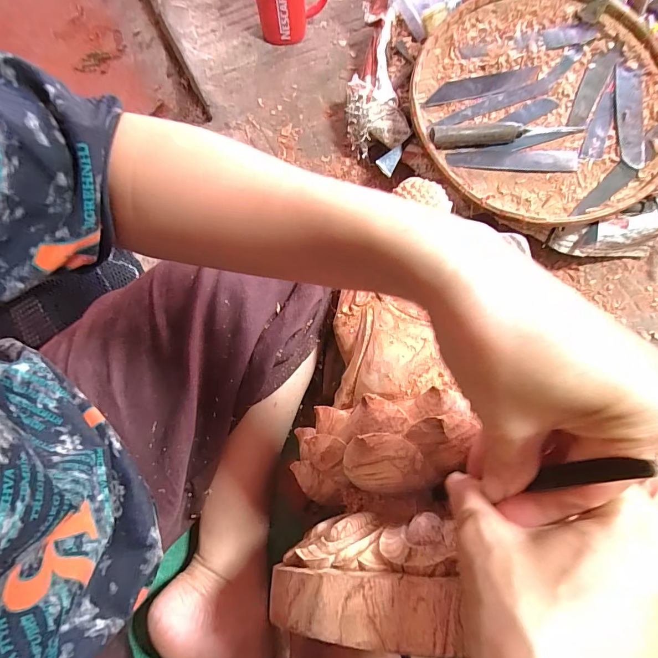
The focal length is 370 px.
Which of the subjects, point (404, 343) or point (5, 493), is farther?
point (404, 343)

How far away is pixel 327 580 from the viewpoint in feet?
0.61

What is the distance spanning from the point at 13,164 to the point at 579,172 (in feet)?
1.64

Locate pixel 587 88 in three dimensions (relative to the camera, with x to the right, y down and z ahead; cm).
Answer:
(30.6, -28.3, 43.6)

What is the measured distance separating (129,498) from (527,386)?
0.955 feet

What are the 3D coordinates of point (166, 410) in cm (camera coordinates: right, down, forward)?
(-13.5, 6.8, 30.7)

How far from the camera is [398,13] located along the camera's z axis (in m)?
0.52

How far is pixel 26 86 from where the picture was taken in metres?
0.17

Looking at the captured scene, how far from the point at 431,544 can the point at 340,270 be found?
0.462 feet

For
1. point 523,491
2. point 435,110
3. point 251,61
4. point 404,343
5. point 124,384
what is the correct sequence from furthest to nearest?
point 251,61, point 435,110, point 124,384, point 404,343, point 523,491

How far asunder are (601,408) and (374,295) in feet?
0.66

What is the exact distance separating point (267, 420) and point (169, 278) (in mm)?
154

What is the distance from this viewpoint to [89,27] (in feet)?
2.28

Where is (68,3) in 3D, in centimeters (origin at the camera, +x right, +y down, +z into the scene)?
(-49.9, -62.4, 70.7)

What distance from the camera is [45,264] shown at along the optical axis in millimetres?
188

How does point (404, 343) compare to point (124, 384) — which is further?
point (124, 384)

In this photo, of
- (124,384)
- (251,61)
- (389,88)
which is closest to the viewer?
(124,384)

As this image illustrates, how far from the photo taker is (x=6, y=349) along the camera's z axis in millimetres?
315

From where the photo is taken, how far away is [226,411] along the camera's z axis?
1.018 ft

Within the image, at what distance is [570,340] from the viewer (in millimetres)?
116

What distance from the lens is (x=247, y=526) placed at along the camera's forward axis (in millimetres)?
338

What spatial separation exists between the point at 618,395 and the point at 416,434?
0.11 m

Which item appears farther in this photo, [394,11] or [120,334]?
[394,11]
